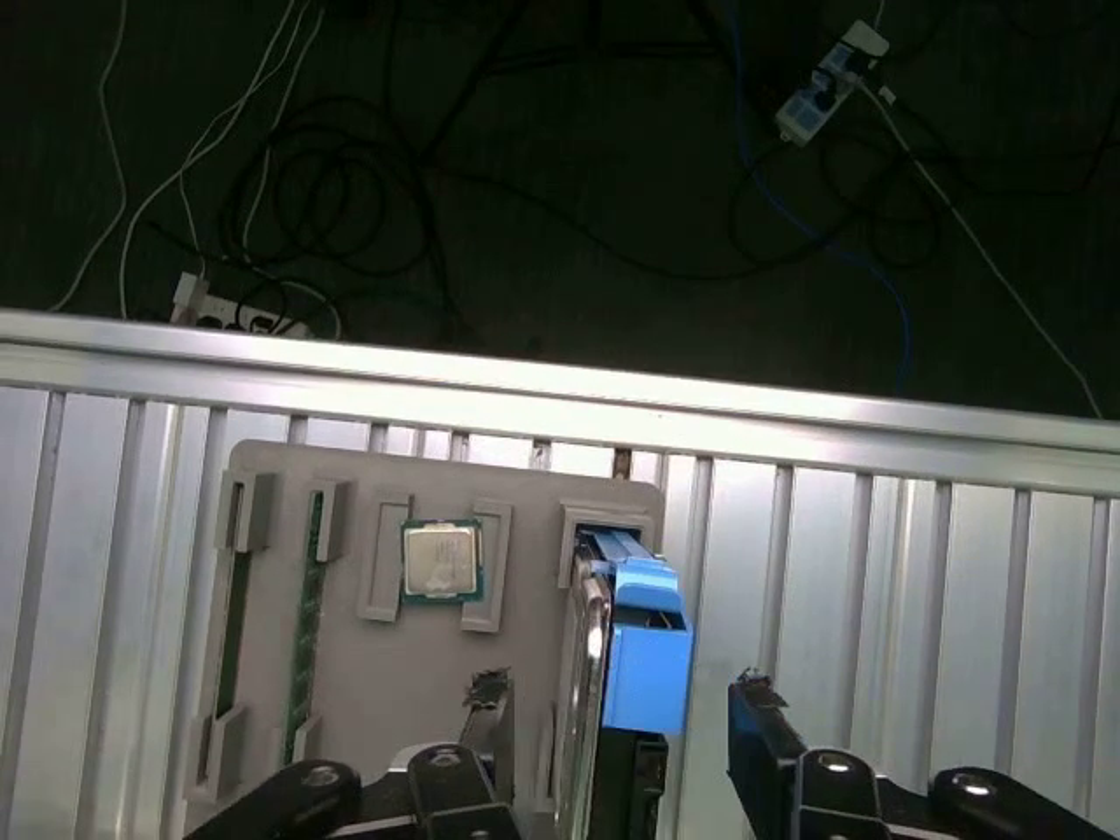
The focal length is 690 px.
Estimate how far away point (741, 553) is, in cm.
33.5
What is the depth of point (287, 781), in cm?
9.9
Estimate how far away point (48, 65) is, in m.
1.19
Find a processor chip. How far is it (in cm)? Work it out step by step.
Location: (441, 550)
Edges: (442, 520), (442, 601)
Span in pixels = 601 − 520 = 81 px
True span ≈ 3.6 cm
Depth = focal length × true span ÷ span in pixels = 690 × 3.6 ÷ 81 = 30.7 cm
